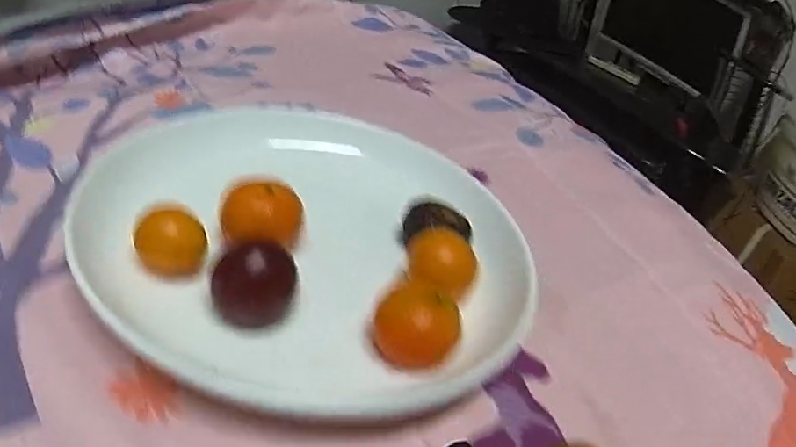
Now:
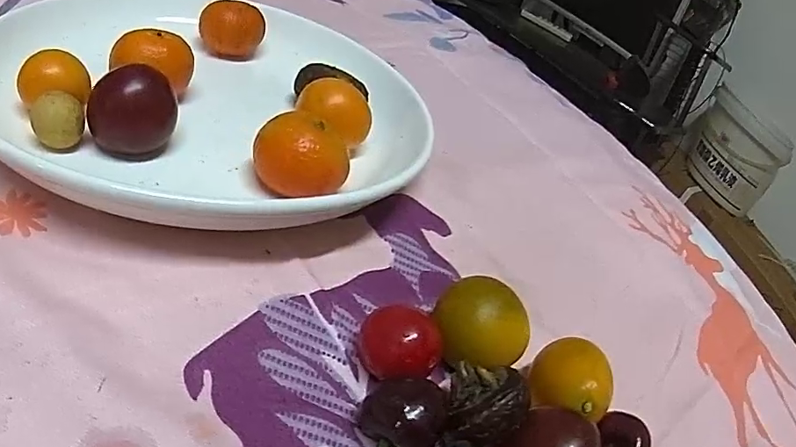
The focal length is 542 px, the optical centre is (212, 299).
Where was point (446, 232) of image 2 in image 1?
[546, 377]
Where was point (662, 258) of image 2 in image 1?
[738, 360]
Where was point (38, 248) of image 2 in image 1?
[177, 436]
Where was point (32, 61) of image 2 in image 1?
[146, 220]
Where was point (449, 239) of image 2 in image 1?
[549, 385]
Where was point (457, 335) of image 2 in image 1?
out of view
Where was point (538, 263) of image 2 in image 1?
[626, 396]
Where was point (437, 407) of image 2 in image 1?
out of view
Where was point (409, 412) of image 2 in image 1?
out of view
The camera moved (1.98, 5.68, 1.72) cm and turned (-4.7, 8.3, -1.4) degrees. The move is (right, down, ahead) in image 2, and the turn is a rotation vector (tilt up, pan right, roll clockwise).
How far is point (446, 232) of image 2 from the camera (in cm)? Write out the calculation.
In image 1: (546, 377)
Lens distortion: too large to triangulate
Estimated depth ≈ 25.3 cm
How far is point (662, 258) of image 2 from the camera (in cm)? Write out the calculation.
In image 1: (738, 360)
Lens distortion: too large to triangulate
Estimated depth ≈ 27.5 cm
